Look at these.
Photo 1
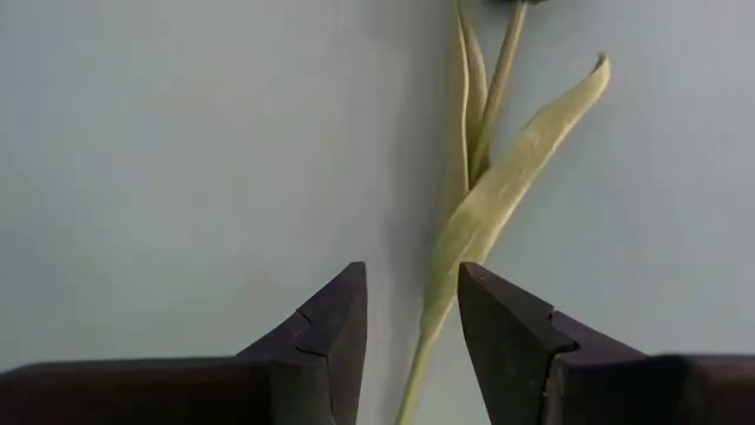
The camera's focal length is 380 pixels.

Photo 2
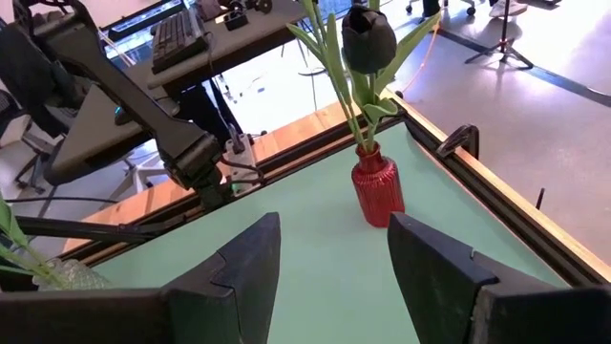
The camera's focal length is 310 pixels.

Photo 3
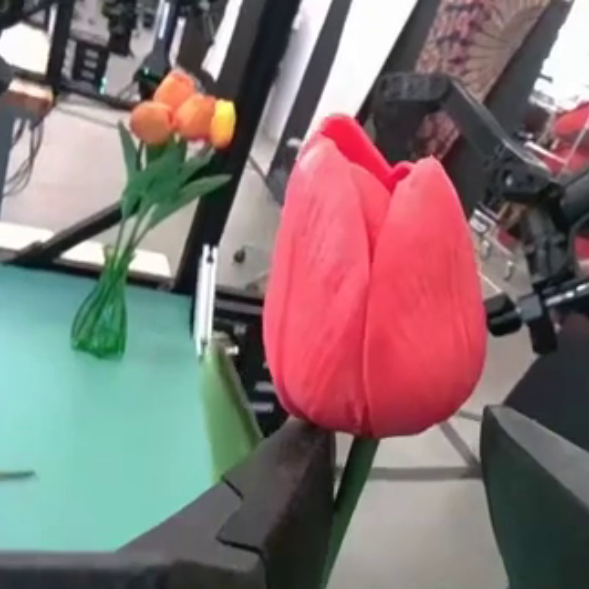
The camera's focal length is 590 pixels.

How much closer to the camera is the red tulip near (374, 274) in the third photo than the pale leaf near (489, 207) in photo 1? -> 3.3 cm
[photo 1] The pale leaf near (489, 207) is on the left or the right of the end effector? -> right
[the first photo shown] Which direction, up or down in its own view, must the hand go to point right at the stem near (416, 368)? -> down
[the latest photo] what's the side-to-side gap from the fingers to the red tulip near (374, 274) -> left: 0.8 cm
